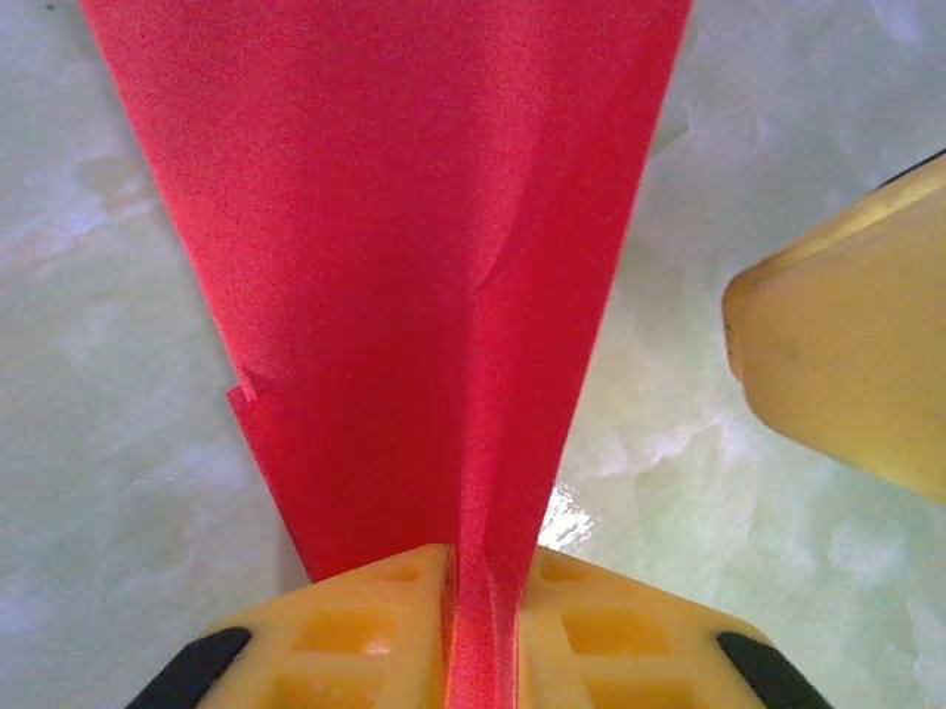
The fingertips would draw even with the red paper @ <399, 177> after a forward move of 32 millimetres.
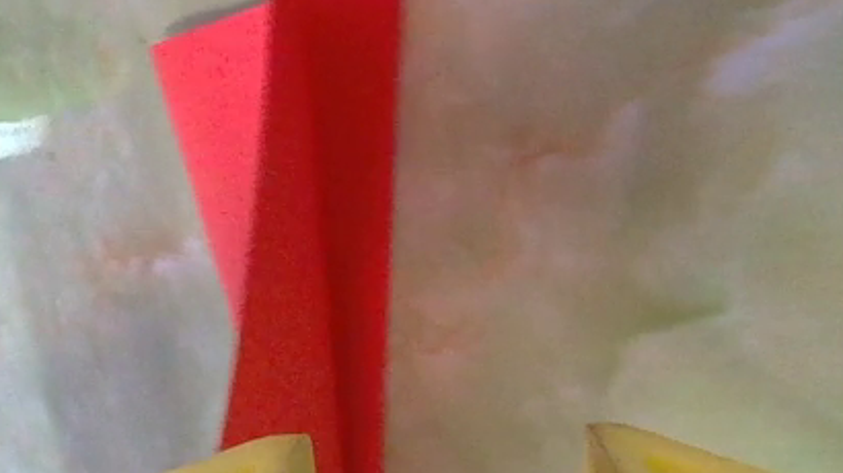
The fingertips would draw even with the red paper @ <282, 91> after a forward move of 58 millimetres.
